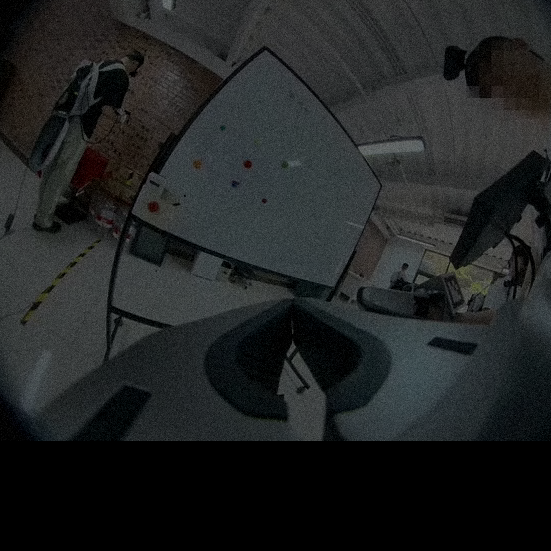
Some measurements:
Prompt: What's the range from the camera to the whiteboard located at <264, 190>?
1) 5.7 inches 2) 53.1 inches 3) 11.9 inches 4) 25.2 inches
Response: 4)

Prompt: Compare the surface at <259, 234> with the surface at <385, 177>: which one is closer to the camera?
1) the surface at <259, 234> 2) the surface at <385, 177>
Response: 1)

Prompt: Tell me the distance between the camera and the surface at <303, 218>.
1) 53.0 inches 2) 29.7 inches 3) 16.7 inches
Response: 2)

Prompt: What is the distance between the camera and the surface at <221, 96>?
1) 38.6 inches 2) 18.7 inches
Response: 2)

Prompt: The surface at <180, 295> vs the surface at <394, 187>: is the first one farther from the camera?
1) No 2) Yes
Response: 1)

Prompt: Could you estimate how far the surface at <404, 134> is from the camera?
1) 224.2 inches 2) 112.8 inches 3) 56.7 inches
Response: 3)

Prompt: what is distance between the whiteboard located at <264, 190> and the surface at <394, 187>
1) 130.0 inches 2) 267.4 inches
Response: 1)

